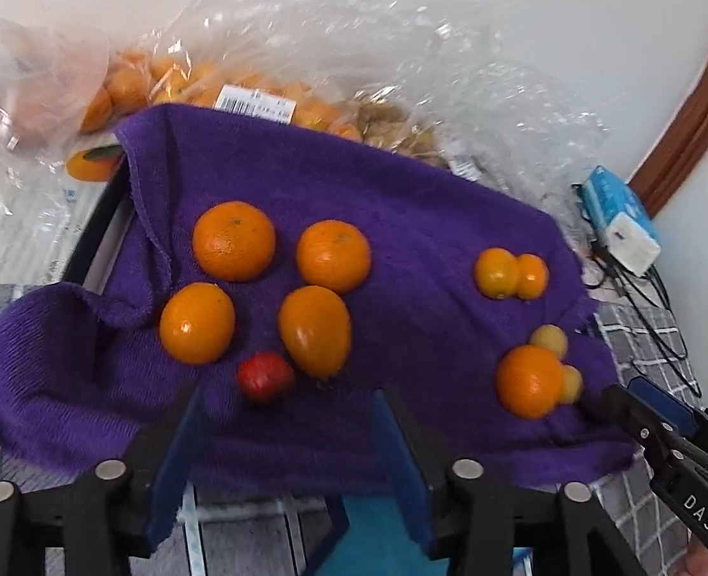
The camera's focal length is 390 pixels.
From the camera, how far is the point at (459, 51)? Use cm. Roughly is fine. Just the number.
31
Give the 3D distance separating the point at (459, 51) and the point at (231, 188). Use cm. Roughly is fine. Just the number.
25
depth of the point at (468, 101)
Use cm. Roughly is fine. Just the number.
32
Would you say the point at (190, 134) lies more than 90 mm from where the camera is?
yes
